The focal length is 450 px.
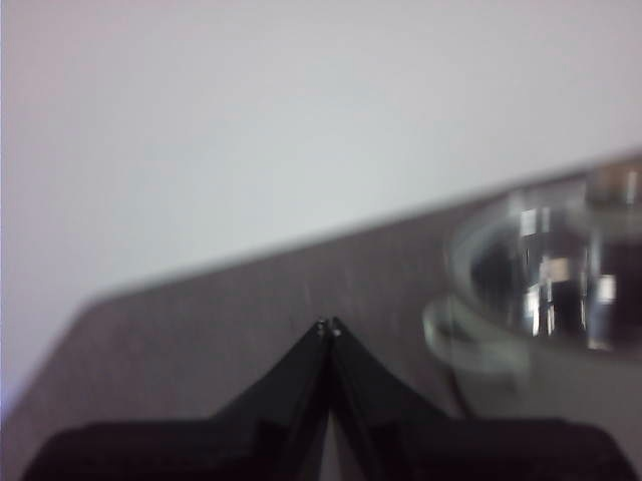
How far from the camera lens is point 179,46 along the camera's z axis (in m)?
0.688

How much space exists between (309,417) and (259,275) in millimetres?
715

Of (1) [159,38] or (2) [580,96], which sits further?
(2) [580,96]

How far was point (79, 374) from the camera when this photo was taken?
64.1 centimetres

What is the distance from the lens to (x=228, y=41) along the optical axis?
69.4 centimetres

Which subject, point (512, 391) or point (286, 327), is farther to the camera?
point (286, 327)

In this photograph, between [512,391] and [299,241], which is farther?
[299,241]

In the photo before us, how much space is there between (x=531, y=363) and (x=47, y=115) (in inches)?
29.58

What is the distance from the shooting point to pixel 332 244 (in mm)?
852

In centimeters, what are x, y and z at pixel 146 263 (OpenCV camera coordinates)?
(-33.0, 4.0, 83.1)

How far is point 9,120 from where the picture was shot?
69.8 cm

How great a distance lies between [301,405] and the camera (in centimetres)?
8.5

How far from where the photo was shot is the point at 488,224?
42.0 cm

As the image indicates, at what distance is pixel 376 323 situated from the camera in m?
0.575

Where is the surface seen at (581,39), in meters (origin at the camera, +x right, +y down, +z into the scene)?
(0.427, -0.341, 0.772)

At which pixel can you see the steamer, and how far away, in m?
[542,291], 0.408 m

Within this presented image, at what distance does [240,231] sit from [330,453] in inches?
19.86

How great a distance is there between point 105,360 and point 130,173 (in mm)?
302
